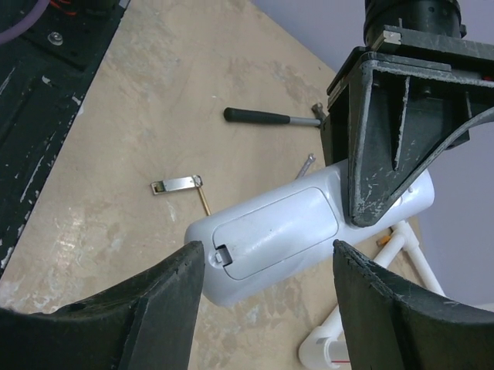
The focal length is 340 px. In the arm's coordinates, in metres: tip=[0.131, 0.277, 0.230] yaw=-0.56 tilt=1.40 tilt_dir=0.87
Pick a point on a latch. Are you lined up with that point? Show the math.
Latch: pixel (221, 255)
Where the gripper would land, going straight down: (253, 255)
Error right in the image ≈ -0.012 m
Error up in the image ≈ 0.000 m
Image right, in the arm's axes = (cos(yaw), sin(yaw)) = (cos(-0.56), sin(-0.56)) = (0.847, -0.531)
Image up, in the arm's axes = (-sin(yaw), cos(yaw)) = (0.531, 0.847)
Move = error right × image right + error up × image up = -0.012 × (0.847, -0.531) + 0.000 × (0.531, 0.847) = (-0.010, 0.006) m
Goal = tip + move = (0.131, 0.277) + (-0.010, 0.006) = (0.121, 0.283) m
Length of the move = √((-0.010)² + 0.006²) = 0.012 m
Lined up (within 0.02 m)? 0.012 < 0.02, so yes
